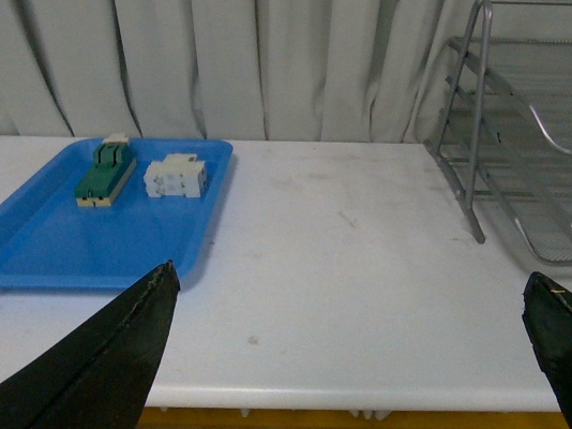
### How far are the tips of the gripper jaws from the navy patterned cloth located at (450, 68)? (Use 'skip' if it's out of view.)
skip

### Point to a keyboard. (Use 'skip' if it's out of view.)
skip

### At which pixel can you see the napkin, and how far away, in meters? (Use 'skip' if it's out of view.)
skip

